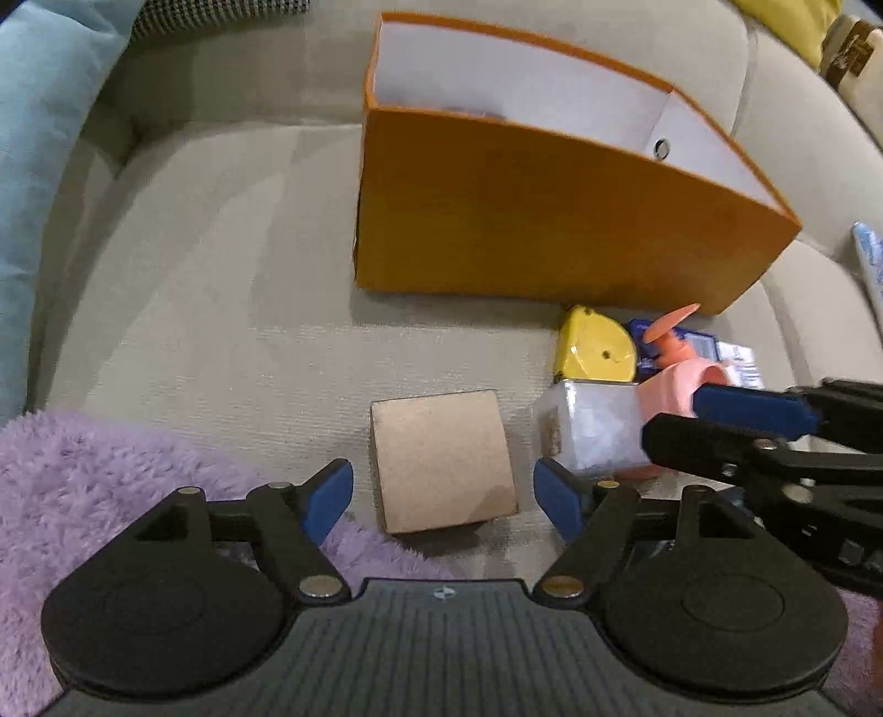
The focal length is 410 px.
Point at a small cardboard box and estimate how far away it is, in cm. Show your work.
Location: (443, 461)
Opposite edges: (375, 470), (508, 449)
Size in pixels = √((508 - 375)² + (470 - 449)²) = 135 px
Physical size ≈ 5.8 cm
Depth = focal length · physical size / size in pixels = 410 · 5.8 / 135 = 17.6 cm
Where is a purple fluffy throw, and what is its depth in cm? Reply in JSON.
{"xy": [100, 486], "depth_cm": 16.6}
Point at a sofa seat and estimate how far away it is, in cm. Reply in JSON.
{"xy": [221, 276], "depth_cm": 24.1}
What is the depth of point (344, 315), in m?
0.24
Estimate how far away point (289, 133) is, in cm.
32.0
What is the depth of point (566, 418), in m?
0.20
